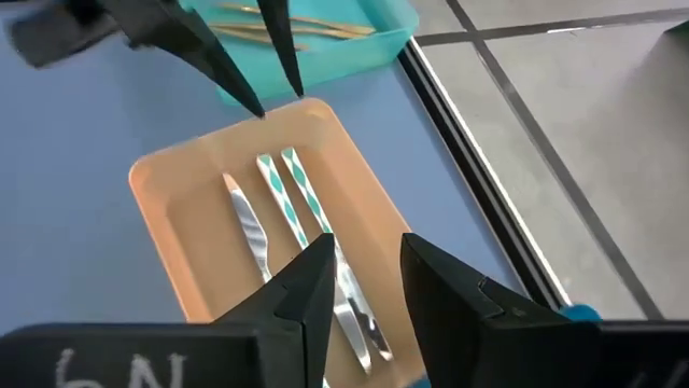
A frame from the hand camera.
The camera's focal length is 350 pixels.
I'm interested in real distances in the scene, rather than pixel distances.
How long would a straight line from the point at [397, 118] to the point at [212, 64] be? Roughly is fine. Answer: 11 in
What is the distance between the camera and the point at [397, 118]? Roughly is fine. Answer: 17 in
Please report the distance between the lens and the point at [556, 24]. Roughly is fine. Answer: 76 in
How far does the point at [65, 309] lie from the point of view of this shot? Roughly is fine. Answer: 11 in
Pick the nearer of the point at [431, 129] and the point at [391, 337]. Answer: the point at [391, 337]
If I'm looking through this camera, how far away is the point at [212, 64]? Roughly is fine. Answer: 8 in
